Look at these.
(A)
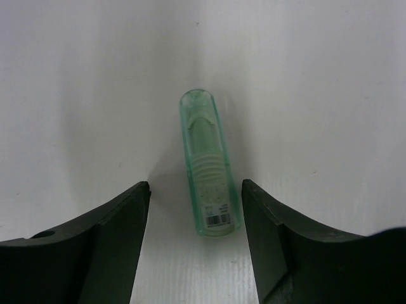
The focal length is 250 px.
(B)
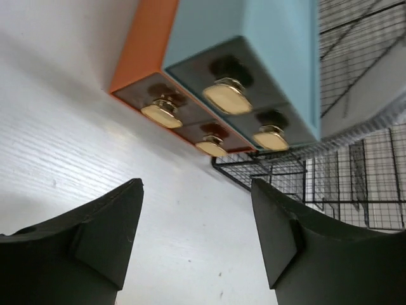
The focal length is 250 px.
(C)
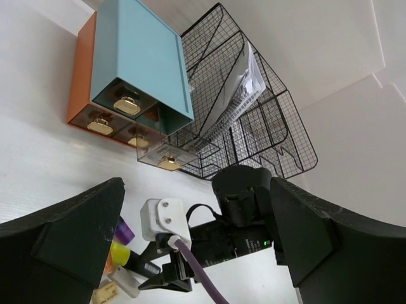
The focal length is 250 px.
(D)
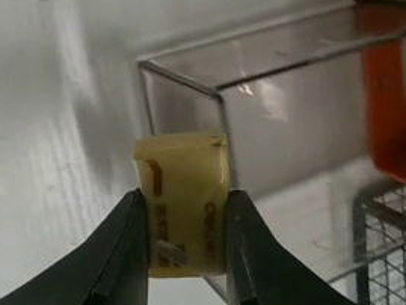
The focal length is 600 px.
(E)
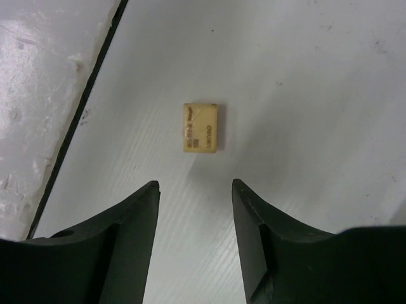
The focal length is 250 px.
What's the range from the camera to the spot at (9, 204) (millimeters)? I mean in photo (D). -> Around 209 mm
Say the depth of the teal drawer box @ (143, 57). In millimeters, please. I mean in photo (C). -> Around 405 mm
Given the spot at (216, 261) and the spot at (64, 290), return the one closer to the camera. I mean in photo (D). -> The spot at (64, 290)
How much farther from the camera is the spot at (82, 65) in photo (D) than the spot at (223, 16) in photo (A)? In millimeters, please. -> 55 mm
